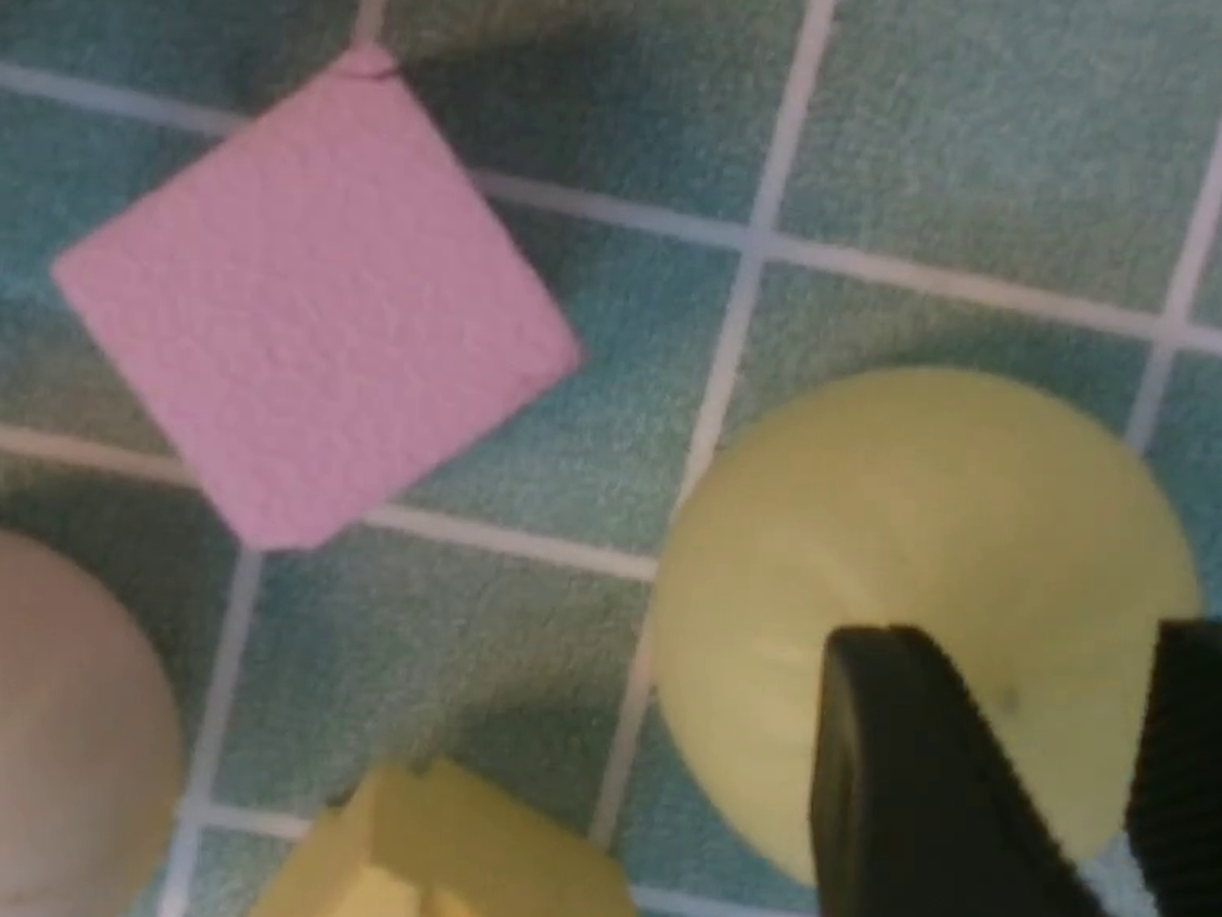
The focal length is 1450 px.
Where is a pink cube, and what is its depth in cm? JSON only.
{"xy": [312, 301], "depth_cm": 12.9}
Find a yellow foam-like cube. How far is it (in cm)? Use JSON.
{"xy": [433, 860], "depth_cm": 14.4}
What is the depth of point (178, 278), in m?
0.13
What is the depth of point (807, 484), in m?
0.14
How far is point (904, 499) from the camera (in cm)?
13.5
